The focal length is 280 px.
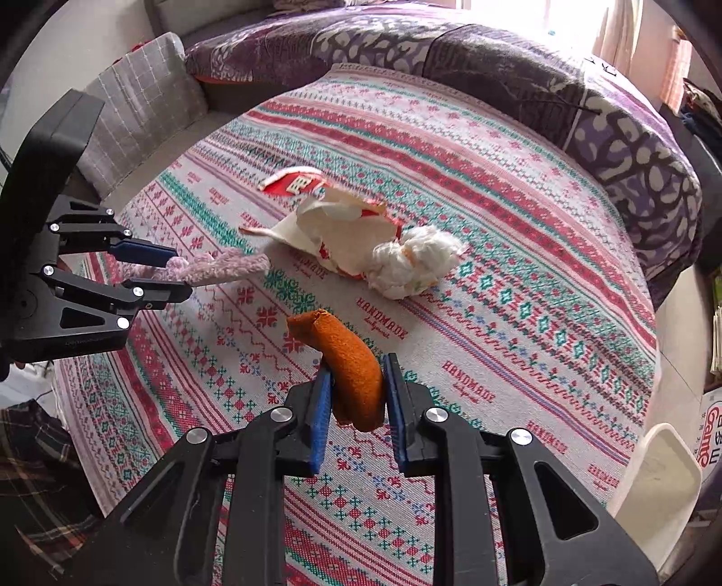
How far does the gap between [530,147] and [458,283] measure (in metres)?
0.226

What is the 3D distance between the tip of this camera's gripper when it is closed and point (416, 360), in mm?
50

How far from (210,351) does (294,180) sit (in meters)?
0.134

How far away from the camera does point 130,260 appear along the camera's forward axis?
15.1 cm

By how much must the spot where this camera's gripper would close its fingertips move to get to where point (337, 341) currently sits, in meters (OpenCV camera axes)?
(-0.010, -0.019, -0.025)

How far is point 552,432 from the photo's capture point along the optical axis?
13.4cm

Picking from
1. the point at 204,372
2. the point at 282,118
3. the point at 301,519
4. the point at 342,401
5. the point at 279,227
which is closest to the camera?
the point at 342,401

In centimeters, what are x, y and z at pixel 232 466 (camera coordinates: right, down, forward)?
(-3.6, 4.8, 6.0)

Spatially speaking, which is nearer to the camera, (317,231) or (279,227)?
(317,231)

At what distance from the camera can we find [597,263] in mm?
181

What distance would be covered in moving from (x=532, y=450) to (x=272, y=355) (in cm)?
15.8

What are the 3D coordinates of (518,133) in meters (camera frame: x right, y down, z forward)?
(0.202, -0.208, 0.272)

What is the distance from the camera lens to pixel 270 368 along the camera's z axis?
0.170 meters

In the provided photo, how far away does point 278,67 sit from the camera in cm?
51.9

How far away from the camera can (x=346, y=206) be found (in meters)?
0.158

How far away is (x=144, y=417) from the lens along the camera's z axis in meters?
0.155

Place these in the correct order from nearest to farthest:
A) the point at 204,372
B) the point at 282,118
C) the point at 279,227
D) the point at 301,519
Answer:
the point at 301,519 → the point at 204,372 → the point at 279,227 → the point at 282,118

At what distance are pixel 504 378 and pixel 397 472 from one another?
88 millimetres

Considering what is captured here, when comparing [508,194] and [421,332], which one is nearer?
[421,332]

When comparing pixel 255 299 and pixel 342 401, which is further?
pixel 255 299

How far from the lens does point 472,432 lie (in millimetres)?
66

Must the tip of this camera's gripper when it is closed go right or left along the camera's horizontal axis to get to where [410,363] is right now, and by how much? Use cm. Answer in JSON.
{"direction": "right", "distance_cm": 3.0}

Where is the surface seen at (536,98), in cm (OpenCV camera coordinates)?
(25.7, -28.8, 26.9)

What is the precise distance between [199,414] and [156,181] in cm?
31.9

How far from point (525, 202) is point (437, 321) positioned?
0.146 metres

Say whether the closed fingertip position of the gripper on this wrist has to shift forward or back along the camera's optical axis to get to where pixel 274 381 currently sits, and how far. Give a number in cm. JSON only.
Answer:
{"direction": "forward", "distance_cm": 3.7}

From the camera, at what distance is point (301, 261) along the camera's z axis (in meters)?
0.204
